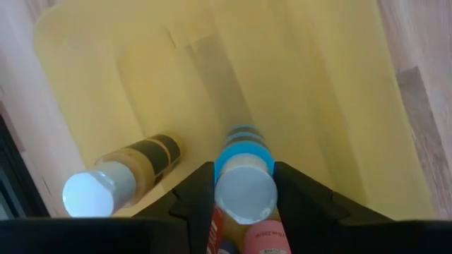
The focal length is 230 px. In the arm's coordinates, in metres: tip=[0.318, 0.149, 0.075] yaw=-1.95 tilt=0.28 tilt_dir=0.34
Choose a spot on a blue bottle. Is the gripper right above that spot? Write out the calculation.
Blue bottle: pixel (244, 177)
Where the gripper would land: (248, 169)
Offset right in the picture: about 0.000 m
Offset up in the picture: about 0.002 m
Picture right, in the arm's axes = (cos(yaw), sin(yaw)) = (cos(-1.95), sin(-1.95)) = (-0.370, -0.929)
Picture up, in the arm's axes = (-sin(yaw), cos(yaw)) = (0.929, -0.370)
Move = offset right * picture right + offset up * picture up = 0.000 * (-0.370, -0.929) + 0.002 * (0.929, -0.370) = (0.002, -0.001) m
Target = tip + move = (0.318, 0.149) + (0.002, -0.001) = (0.320, 0.148) m
Distance to move = sqrt(0.002^2 + (-0.001)^2) = 0.002 m
Lined up (within 0.02 m)? 0.002 < 0.02, so yes
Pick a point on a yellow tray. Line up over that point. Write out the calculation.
Yellow tray: pixel (339, 106)
Where the gripper would land: (248, 169)
Offset right in the picture: about 0.064 m
Offset up in the picture: about 0.026 m
Picture right, in the arm's axes = (cos(yaw), sin(yaw)) = (cos(-1.95), sin(-1.95)) = (-0.370, -0.929)
Picture up, in the arm's axes = (-sin(yaw), cos(yaw)) = (0.929, -0.370)
Move = offset right * picture right + offset up * picture up = 0.064 * (-0.370, -0.929) + 0.026 * (0.929, -0.370) = (0.000, -0.069) m
Target = tip + move = (0.318, 0.149) + (0.000, -0.069) = (0.318, 0.080) m
Distance to move = sqrt(0.000^2 + (-0.069)^2) = 0.069 m
Lined up before the move (within 0.02 m)? 0.069 >= 0.02, so no
